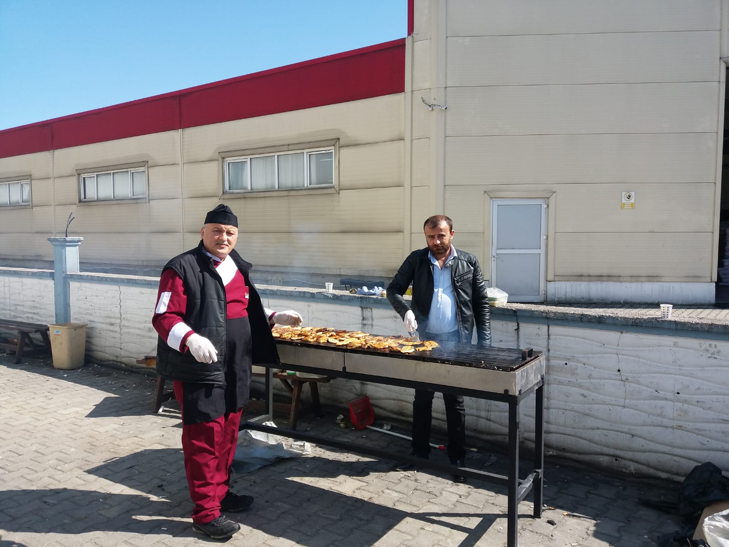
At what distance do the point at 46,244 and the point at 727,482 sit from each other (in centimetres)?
1948

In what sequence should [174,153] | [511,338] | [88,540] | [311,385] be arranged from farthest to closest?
[174,153]
[311,385]
[511,338]
[88,540]

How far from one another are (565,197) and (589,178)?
0.59m

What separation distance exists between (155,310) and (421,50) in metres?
9.44

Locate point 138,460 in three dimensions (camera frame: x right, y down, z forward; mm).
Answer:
(-2050, 1696, 4840)

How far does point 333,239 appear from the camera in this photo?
12414mm

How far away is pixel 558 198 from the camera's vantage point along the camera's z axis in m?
11.0

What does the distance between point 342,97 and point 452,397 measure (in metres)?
9.02

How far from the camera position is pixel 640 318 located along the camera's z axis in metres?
4.34

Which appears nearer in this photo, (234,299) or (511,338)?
(234,299)

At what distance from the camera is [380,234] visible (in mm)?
11797

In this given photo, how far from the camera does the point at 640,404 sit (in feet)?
14.1

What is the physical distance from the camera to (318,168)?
12617 millimetres

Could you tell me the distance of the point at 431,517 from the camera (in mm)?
3848

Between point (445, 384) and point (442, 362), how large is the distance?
0.49 feet

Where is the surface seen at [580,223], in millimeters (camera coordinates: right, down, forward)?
(4442, -1038, 10977)

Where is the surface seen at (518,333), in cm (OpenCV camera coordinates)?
(142, 56, 490)

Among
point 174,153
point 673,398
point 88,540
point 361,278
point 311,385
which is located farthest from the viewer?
point 174,153

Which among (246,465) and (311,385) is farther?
(311,385)

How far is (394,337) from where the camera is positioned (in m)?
4.71

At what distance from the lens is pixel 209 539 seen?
3561mm

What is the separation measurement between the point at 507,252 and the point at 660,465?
7357 millimetres
